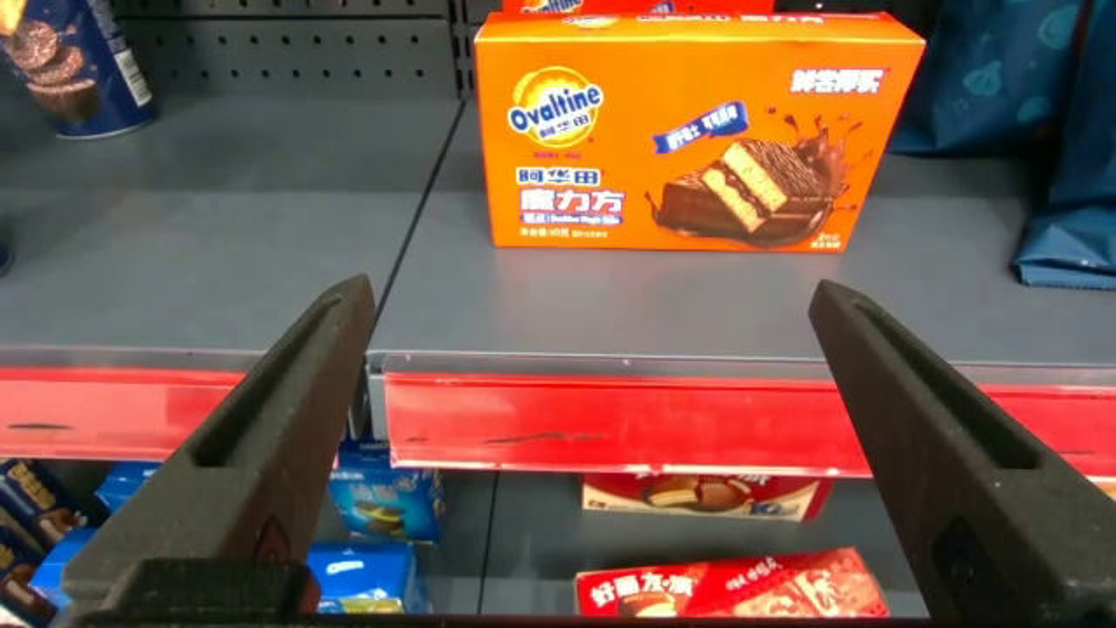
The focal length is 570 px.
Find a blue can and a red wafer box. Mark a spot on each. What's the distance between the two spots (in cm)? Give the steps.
Blue can: pixel (63, 42), depth ≈ 35.5 cm
Red wafer box: pixel (820, 583), depth ≈ 47.2 cm
Gap across the image ≈ 66.2 cm
Depth gap = 47.2 − 35.5 = 11.7 cm
Straight-line distance = √(gap across the image² + depth gap²) = √(66.2² + 11.7²) = 67.2 cm
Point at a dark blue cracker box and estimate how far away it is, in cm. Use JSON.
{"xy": [389, 498], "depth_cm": 56.7}
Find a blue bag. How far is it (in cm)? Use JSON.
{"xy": [994, 79], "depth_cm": 33.0}
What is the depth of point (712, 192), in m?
0.269
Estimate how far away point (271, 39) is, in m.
0.453
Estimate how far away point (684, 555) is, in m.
0.608
